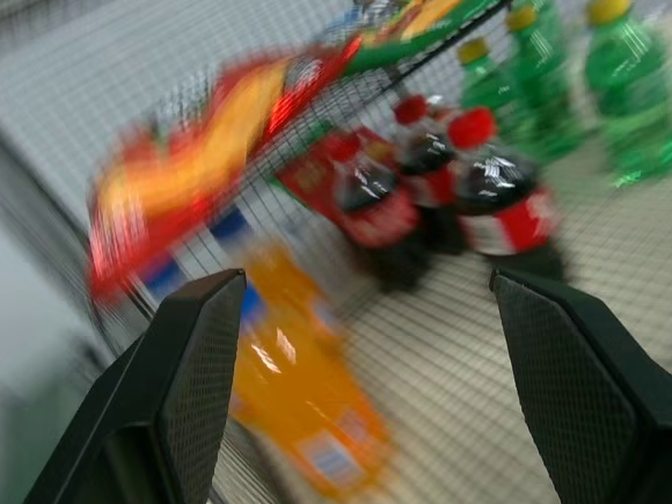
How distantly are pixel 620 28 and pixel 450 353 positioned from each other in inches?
11.01

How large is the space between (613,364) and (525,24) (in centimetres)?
47.6

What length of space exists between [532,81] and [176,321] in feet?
1.586

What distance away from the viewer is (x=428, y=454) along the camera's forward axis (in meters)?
0.315

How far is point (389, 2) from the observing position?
0.337 metres

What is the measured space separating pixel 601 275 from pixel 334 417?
0.230 meters

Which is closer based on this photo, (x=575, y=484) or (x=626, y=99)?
(x=575, y=484)

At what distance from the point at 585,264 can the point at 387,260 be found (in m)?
0.169

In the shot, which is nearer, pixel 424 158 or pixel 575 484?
pixel 575 484

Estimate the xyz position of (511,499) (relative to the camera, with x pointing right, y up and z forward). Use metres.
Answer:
(0.100, -0.142, 0.263)

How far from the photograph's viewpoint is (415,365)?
38.9 cm

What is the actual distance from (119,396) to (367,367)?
371 millimetres

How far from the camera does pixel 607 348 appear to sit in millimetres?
68

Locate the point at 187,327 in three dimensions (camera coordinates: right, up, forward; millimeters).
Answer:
(-23, -12, 71)

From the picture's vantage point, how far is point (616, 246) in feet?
1.198

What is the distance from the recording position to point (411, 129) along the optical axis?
441 millimetres

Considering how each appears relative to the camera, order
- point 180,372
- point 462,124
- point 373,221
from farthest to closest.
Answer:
point 373,221 > point 462,124 > point 180,372

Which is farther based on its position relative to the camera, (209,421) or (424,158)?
(424,158)

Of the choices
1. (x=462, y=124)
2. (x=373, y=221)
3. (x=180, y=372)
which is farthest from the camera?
(x=373, y=221)

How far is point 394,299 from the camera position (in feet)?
1.516

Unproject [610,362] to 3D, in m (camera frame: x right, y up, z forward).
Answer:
(0.039, -0.016, 0.066)

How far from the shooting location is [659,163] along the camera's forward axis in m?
0.387

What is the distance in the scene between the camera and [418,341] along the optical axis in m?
0.407
